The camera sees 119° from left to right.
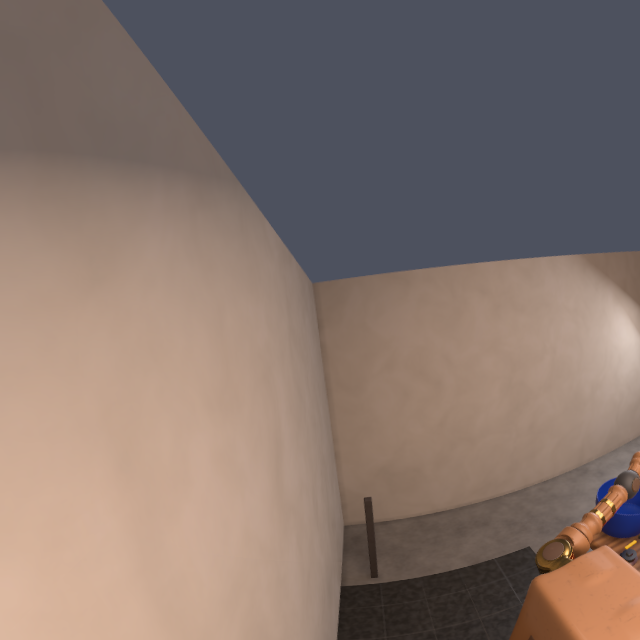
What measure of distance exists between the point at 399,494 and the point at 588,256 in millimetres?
3268

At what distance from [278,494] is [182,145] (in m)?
0.920

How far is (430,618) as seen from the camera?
47.44 inches

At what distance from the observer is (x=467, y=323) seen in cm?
258.6

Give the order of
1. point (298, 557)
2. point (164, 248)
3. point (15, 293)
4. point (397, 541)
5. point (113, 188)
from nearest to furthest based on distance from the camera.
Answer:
point (15, 293)
point (113, 188)
point (164, 248)
point (298, 557)
point (397, 541)

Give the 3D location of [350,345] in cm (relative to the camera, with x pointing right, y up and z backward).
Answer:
(26.6, -22.3, -267.7)

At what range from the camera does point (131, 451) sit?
286 mm

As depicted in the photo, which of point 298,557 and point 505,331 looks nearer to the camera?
point 298,557

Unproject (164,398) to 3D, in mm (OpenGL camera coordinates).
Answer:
(-214, -108, -378)

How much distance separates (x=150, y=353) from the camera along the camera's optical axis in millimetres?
364

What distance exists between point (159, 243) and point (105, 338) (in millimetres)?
188

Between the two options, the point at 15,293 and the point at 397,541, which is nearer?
the point at 15,293

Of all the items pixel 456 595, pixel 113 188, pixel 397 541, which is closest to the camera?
pixel 113 188

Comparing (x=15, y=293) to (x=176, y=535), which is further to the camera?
(x=176, y=535)

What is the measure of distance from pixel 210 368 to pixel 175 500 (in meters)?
0.255

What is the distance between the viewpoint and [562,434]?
241.4 cm

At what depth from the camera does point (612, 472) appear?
193.3 cm

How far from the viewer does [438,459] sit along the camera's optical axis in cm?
254.7

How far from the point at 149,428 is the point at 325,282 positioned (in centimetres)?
245.4

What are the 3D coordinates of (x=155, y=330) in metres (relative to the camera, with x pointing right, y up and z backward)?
(-0.227, -0.014, -0.383)

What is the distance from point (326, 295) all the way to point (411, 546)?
2373 millimetres

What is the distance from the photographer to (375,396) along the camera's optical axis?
2635mm

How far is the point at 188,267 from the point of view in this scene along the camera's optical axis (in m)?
0.502
